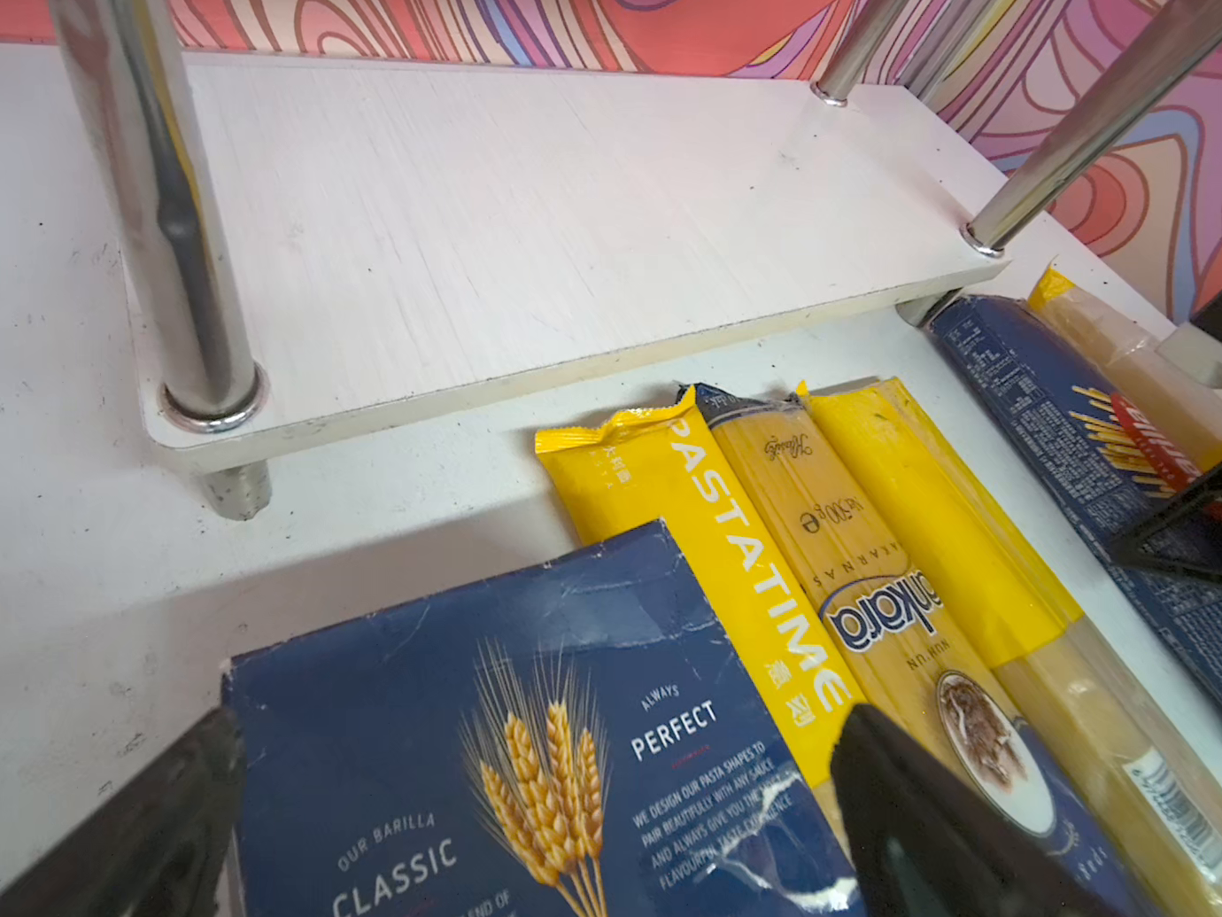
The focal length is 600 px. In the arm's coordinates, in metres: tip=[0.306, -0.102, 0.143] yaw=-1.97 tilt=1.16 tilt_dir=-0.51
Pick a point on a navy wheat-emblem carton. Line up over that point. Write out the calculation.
Navy wheat-emblem carton: pixel (380, 734)
Where the gripper would land: (464, 813)
Offset right in the picture ≈ -0.023 m
Offset up in the picture ≈ 0.015 m
Picture right, in the arm's axes = (cos(yaw), sin(yaw)) = (cos(-1.97), sin(-1.97)) = (-0.389, -0.921)
Picture up, in the arm's axes = (-sin(yaw), cos(yaw)) = (0.921, -0.389)
Move = offset right · picture right + offset up · picture up = -0.023 · (-0.389, -0.921) + 0.015 · (0.921, -0.389) = (0.023, 0.015) m
Target = tip + move = (0.306, -0.102) + (0.023, 0.015) = (0.329, -0.087) m
Distance to move = √(0.023² + 0.015²) = 0.027 m
Lined up before the move (within 0.02 m)? 0.027 ≥ 0.02, so no
